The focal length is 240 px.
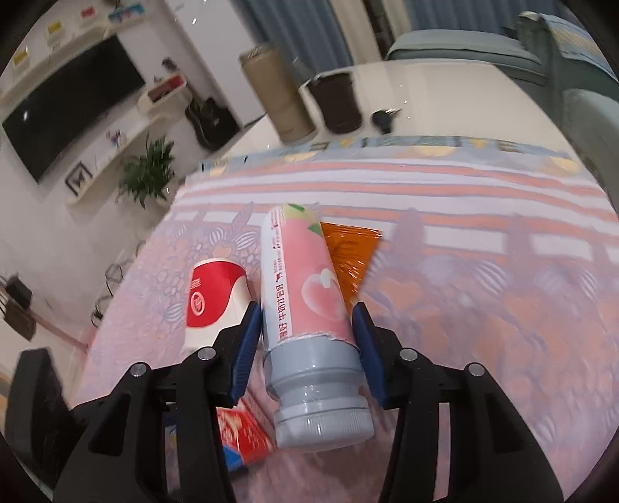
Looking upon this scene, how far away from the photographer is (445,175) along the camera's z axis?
0.208 meters

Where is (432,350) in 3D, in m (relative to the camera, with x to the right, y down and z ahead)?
(0.079, 0.063, 0.129)

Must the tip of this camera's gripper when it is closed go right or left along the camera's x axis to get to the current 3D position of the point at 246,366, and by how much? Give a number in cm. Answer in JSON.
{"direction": "left", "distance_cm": 2.5}

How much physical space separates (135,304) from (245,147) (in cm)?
38.2

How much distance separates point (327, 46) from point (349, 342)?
2.218 m

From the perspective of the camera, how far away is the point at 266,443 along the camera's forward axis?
11.6cm

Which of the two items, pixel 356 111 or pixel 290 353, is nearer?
pixel 290 353

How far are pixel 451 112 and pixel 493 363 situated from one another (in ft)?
1.213

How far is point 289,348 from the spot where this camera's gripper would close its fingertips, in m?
0.037

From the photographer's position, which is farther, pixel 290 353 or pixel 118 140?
pixel 118 140

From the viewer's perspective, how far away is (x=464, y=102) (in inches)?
11.72

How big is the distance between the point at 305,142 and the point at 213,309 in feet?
1.000

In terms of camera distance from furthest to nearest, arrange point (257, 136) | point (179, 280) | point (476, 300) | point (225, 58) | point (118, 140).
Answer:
point (225, 58) → point (118, 140) → point (257, 136) → point (179, 280) → point (476, 300)

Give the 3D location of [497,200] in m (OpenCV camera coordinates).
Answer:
(0.174, -0.047, 0.166)

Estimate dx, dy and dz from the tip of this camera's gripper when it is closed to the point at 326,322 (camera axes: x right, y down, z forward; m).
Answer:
(0.006, -0.005, -0.027)

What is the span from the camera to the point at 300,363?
87 millimetres

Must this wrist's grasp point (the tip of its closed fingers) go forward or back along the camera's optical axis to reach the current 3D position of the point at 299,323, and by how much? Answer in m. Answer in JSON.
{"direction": "back", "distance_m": 0.029}

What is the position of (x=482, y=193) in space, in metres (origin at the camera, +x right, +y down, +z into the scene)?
(0.164, -0.055, 0.178)

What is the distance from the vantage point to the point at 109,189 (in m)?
1.168

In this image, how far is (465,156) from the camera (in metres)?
0.215

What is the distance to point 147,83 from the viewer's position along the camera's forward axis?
1.187 m

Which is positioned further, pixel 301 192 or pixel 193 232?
pixel 193 232

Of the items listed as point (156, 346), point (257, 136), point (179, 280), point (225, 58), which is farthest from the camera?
point (225, 58)

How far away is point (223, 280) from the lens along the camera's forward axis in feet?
0.580

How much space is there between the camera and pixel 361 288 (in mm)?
177

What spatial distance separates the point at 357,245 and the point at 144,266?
352mm

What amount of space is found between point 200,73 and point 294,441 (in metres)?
2.325
